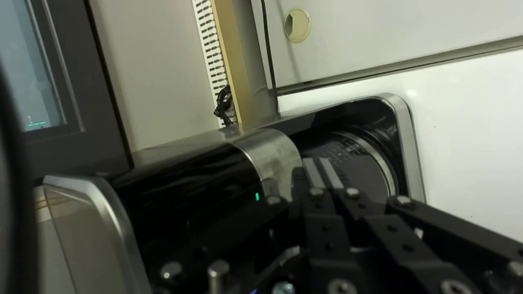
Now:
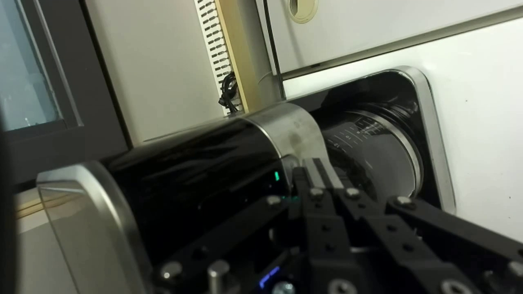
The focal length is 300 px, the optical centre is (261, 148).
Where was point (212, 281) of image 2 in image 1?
on the gripper
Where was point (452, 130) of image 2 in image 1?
[429, 154]
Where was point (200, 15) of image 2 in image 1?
[202, 30]
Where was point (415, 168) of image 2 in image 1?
[390, 187]
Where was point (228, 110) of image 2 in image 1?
[222, 121]
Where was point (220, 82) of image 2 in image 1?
[216, 94]
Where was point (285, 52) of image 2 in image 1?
[282, 68]
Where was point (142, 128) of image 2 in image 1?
[140, 135]
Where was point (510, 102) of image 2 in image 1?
[479, 132]
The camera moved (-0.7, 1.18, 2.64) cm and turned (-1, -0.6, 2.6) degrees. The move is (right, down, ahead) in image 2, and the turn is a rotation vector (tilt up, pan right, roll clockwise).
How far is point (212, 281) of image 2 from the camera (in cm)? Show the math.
Match in image 1: it moves with the camera, so can't triangulate
Estimated depth ~ 8.5 cm
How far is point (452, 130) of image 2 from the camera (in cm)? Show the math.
Match in image 1: (429, 154)
Lens distortion: small
With the camera's turn undone = (429, 154) rotated by (1, 0.6, -2.6) degrees = (433, 141)
Parallax in x = 433 - 452 = -19 px
Pixels from centre = 433 - 261 = 172 px
Depth = (focal length * move right - pixels from centre * move ahead) / parallax = (300 * (-0.7) - 172 * 2.64) / (-19) = (-210 - 454.08) / (-19) = -664.08 / (-19) = 35.0 cm
